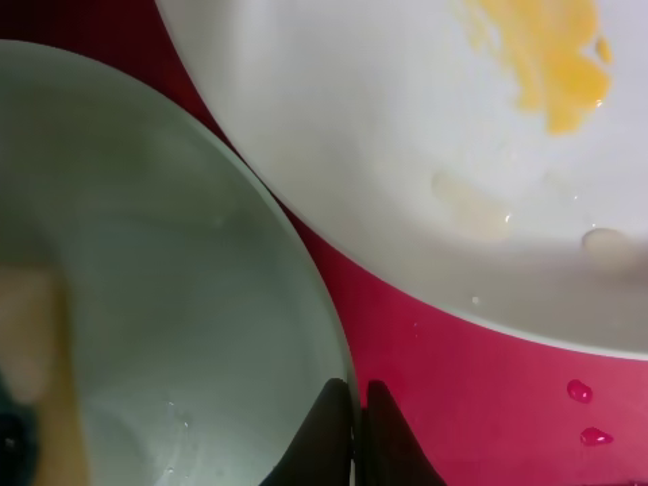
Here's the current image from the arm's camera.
**Say whether the white plate @ <467, 161> is less than 10 cm from the pincer tips.**
yes

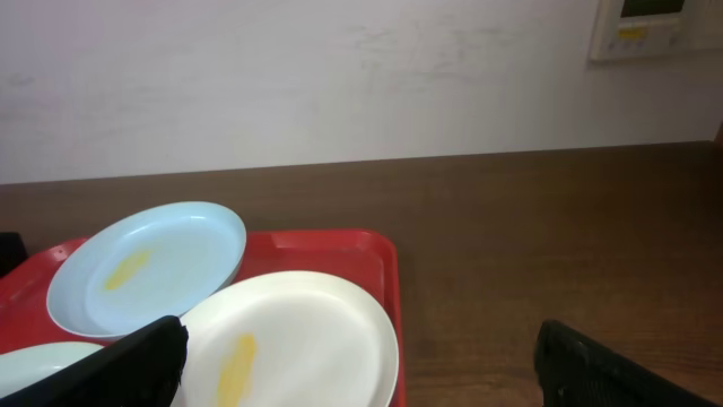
**Say whether the white plate @ <305, 332> is less than 40 cm from the pincer tips.**
yes

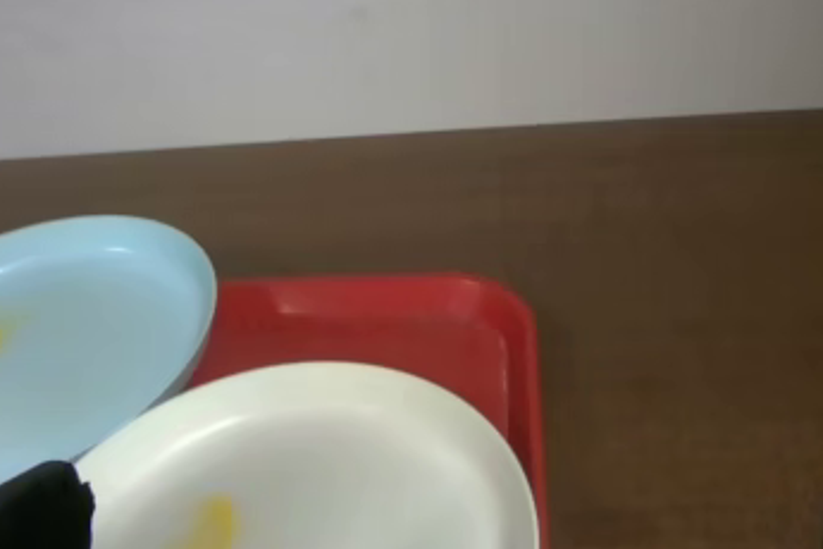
**Say whether the back mint-blue plate @ <20, 356> is less than 20 cm from the pincer tips.**
no

